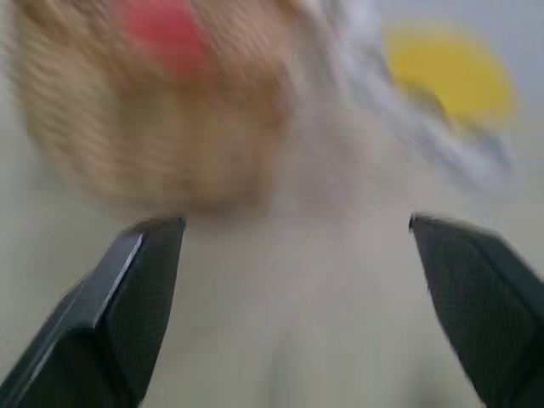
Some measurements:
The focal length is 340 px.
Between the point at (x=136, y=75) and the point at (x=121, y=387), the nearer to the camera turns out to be the point at (x=121, y=387).
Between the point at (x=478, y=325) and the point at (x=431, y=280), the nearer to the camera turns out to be the point at (x=478, y=325).
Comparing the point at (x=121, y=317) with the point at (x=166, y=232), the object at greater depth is the point at (x=166, y=232).
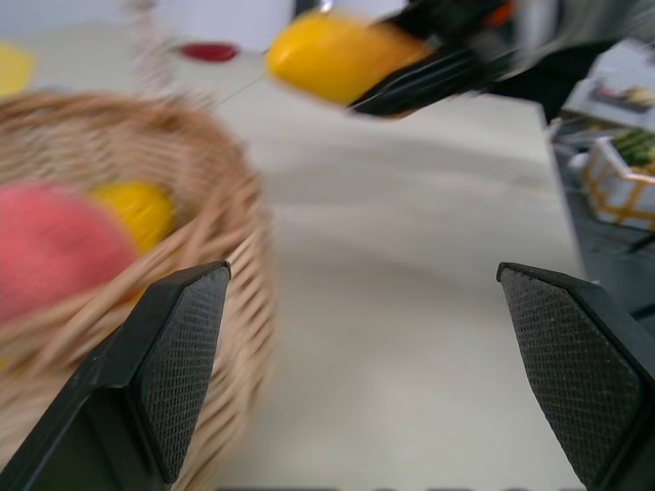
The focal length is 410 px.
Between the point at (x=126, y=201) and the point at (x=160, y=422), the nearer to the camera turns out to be the point at (x=160, y=422).
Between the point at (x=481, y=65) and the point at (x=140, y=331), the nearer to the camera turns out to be the point at (x=140, y=331).
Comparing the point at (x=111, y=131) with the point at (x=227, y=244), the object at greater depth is the point at (x=111, y=131).
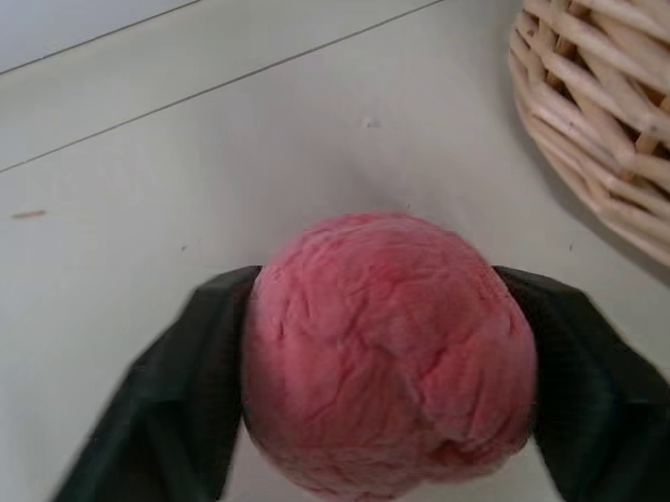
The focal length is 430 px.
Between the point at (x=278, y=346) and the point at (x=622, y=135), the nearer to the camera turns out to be the point at (x=278, y=346).
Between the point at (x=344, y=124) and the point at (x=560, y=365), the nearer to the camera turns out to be the point at (x=560, y=365).
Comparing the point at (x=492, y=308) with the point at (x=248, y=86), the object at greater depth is the point at (x=248, y=86).
